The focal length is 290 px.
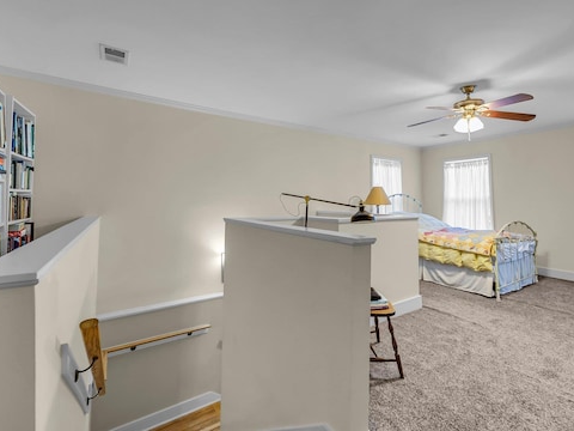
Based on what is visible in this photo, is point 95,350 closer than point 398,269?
Yes

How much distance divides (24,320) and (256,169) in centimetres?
320

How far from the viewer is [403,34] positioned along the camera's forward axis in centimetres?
189

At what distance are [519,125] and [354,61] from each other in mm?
3590

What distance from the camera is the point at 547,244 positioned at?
4.39 metres

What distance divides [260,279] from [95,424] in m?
2.60

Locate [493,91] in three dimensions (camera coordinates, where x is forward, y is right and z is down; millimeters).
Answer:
(2814, 2157, -1288)

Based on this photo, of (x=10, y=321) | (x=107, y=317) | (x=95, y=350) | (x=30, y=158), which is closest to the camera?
(x=10, y=321)

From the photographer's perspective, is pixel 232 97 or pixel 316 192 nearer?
pixel 232 97

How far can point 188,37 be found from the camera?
2.07 m

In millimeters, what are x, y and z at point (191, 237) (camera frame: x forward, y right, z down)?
(3537, -1118, 265)

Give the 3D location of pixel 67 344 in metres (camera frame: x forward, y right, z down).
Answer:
(1.37, -0.98, 0.58)

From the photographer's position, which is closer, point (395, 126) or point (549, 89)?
point (549, 89)

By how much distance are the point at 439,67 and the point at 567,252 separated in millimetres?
4037

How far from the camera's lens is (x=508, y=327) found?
9.12ft

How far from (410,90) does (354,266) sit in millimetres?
2472

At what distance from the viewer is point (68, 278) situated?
1507 mm

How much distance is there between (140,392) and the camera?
319 centimetres

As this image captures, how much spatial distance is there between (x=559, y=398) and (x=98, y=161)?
14.1 feet

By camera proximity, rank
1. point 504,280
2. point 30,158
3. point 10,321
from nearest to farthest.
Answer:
point 10,321 → point 30,158 → point 504,280

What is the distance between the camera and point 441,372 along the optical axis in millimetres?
2141

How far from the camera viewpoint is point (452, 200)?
558cm

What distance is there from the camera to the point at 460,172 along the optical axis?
545 cm
